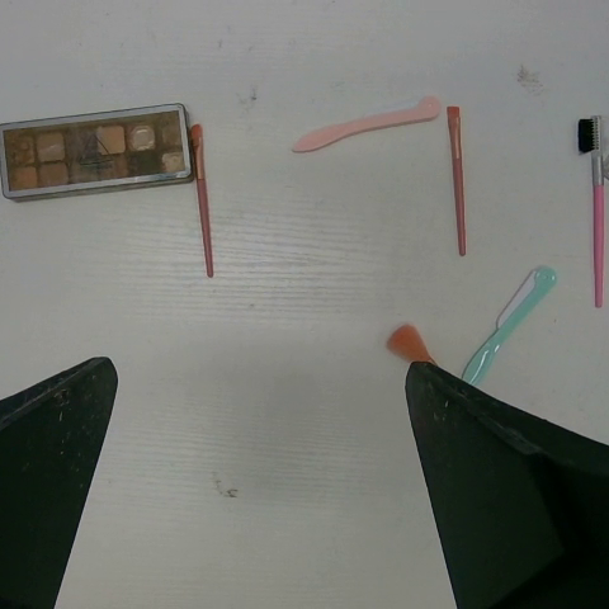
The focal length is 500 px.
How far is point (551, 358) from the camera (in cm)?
34.3
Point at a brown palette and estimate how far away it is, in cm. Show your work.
Pixel: (124, 149)
Edges: (0, 163), (187, 142)
Size in the image = √((187 − 0)² + (163 − 142)²) = 188 px
Actual size ≈ 12.8 cm
Depth = focal length × actual size / size in the image = 500 × 12.8 / 188 = 34.0 cm
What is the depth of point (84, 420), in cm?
12.8
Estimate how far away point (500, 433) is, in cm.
8.9
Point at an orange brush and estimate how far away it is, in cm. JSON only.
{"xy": [406, 343], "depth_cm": 33.9}
